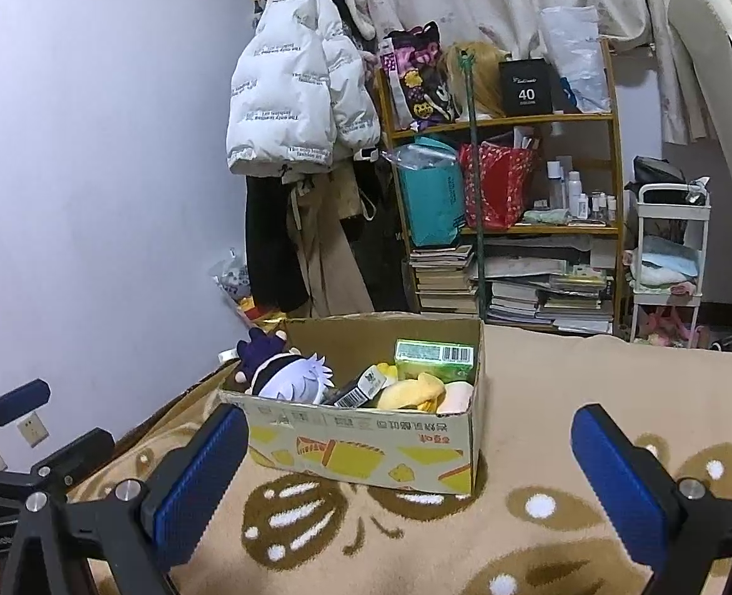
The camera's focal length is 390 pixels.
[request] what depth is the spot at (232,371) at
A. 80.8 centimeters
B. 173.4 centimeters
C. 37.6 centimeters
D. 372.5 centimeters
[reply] C.
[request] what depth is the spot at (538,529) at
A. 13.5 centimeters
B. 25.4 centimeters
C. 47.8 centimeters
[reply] B.
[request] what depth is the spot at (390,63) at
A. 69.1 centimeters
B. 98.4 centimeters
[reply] B.
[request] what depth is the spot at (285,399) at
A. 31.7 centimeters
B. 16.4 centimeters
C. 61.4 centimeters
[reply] A.
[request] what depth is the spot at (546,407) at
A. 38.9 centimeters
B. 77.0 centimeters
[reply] A.
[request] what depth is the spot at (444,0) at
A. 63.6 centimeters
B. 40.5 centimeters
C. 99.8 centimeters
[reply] C.
